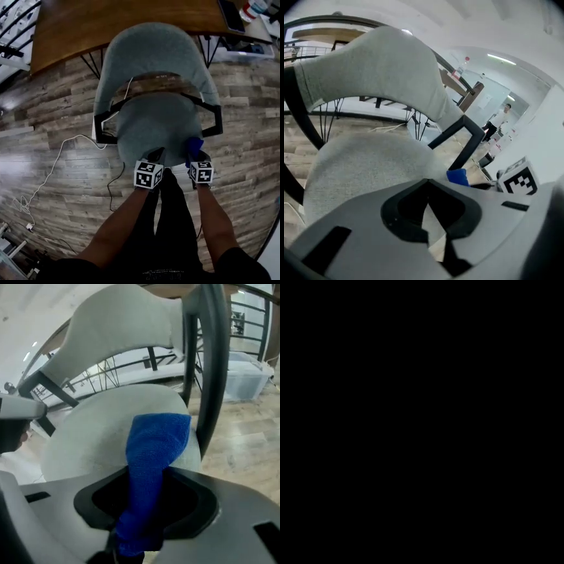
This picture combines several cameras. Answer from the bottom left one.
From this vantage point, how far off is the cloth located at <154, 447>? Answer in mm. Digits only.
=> 92
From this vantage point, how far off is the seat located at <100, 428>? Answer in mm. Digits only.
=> 213
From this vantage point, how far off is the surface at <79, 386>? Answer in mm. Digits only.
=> 1536
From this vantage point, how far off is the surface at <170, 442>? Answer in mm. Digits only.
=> 94
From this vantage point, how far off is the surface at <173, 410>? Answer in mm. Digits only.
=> 185
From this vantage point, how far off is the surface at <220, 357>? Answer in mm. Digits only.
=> 62
